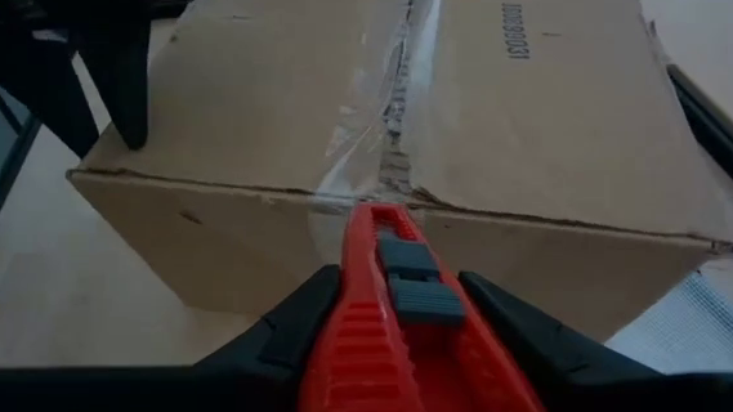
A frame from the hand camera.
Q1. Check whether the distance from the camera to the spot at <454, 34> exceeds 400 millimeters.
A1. no

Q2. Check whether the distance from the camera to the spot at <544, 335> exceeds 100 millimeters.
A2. no

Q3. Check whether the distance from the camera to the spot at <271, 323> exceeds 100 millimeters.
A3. no

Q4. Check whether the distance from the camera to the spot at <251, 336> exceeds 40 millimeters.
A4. yes

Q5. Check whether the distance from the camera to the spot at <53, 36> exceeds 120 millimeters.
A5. yes

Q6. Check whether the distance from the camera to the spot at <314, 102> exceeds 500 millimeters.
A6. no

